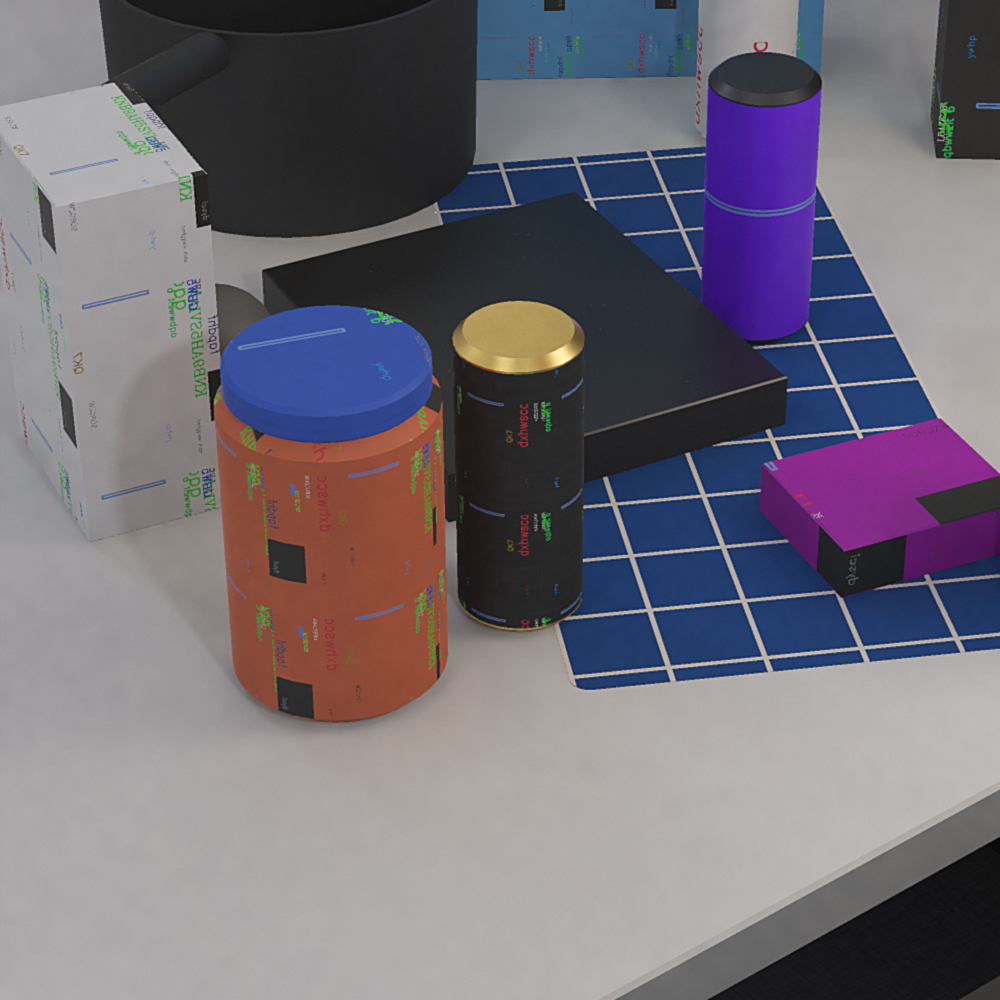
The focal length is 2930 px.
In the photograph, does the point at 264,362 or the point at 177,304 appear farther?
the point at 177,304

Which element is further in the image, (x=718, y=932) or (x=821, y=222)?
(x=821, y=222)

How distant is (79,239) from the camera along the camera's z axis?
1207mm

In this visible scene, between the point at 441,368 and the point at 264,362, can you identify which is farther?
the point at 441,368

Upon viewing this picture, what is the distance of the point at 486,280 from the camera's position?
4.669ft

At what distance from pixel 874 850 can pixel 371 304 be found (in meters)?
0.422

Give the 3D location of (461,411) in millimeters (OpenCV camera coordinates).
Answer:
(-15, -36, 1179)

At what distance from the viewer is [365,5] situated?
5.392 ft

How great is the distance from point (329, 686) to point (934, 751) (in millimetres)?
241

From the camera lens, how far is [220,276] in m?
1.484

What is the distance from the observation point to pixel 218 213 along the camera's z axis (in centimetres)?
151.5

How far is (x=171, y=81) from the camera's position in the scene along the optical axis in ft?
4.590

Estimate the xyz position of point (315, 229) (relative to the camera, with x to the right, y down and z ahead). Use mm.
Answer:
(-95, -140, 1514)

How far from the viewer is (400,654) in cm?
116.4

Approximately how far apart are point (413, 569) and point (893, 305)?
401 millimetres

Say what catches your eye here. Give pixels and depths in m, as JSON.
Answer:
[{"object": "box", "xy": [886, 506], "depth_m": 1.258}]

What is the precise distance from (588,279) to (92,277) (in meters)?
0.295

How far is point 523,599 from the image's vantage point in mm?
1214
